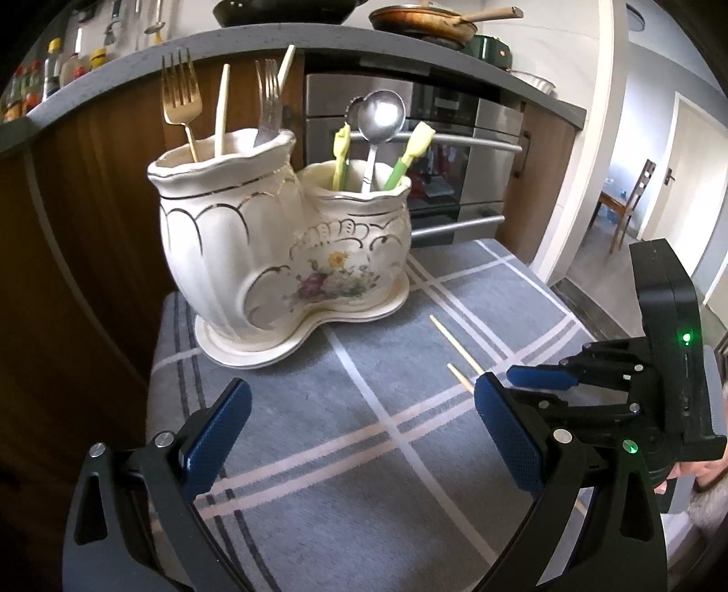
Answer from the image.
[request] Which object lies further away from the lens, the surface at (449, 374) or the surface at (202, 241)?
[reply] The surface at (449, 374)
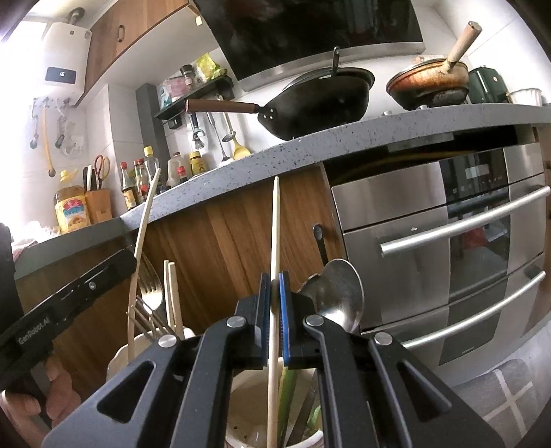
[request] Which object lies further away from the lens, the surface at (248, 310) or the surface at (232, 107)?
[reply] The surface at (232, 107)
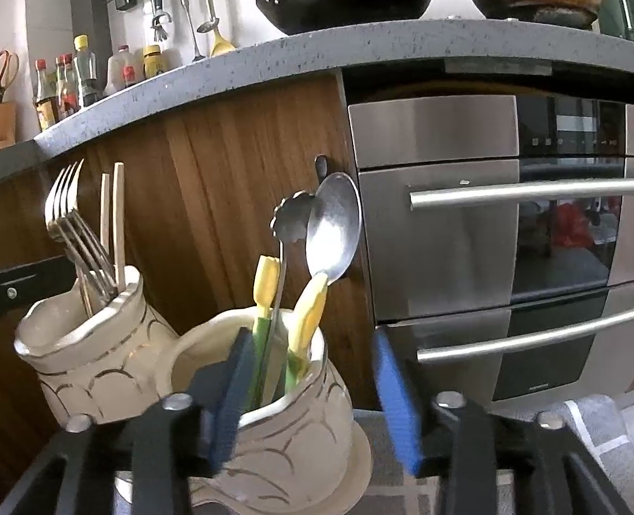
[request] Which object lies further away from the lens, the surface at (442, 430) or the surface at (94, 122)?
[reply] The surface at (94, 122)
